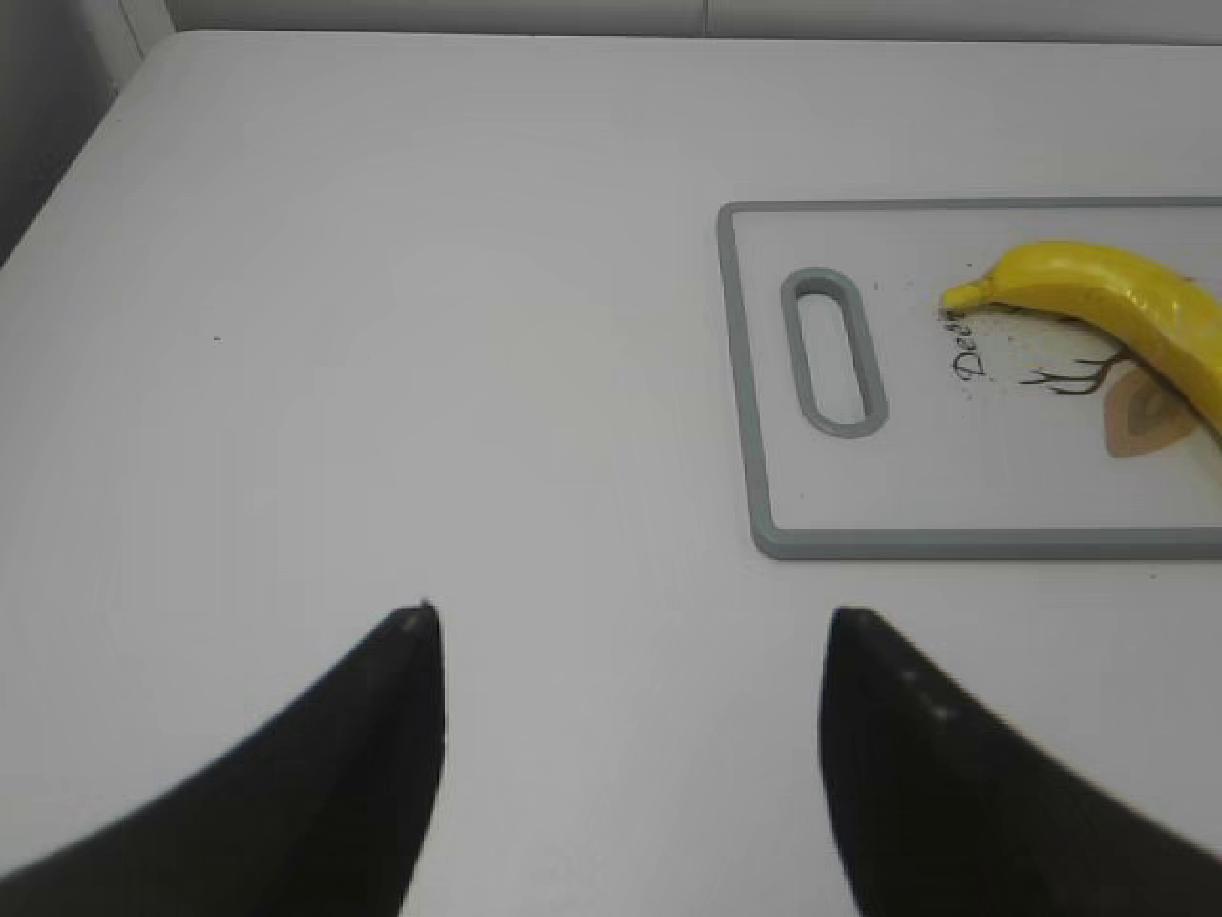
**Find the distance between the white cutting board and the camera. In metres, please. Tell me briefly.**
0.411 m or so.

